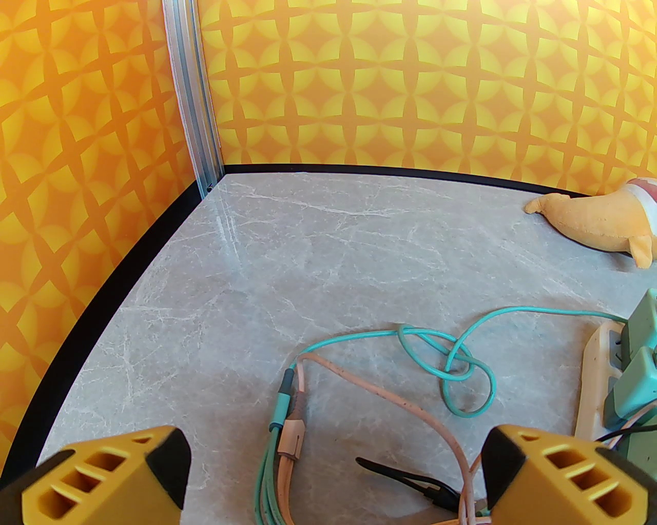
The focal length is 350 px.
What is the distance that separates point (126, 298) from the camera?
27.5 cm

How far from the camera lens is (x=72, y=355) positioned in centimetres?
24.0

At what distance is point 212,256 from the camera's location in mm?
311

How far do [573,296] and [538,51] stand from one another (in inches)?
11.64

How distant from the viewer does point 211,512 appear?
0.145 meters

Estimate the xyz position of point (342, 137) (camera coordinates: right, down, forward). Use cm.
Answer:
(2.3, -17.9, 42.7)

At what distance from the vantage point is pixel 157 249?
0.362 m

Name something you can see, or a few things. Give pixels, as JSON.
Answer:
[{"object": "green plugs", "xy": [634, 381]}]

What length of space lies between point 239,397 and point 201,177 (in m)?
0.356

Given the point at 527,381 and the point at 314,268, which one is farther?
the point at 314,268

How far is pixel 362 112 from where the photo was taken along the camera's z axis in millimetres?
398

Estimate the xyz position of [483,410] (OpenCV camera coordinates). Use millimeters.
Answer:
(95, 82, 178)

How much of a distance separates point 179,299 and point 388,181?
27.1 centimetres

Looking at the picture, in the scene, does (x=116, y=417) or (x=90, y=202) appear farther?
(x=90, y=202)

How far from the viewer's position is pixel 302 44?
0.347m

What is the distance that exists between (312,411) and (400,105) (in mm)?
360

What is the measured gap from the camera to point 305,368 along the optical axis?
21.7 cm

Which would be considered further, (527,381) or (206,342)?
(206,342)
